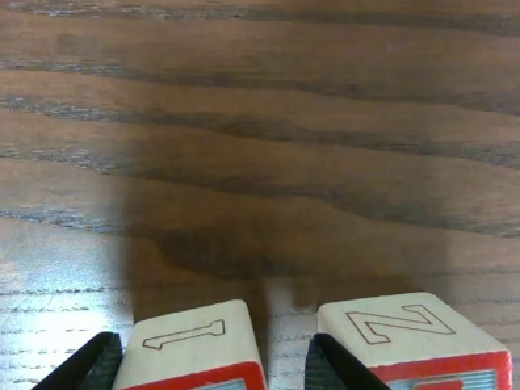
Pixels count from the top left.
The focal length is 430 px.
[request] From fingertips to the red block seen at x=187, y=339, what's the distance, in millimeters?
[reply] 7 millimeters.
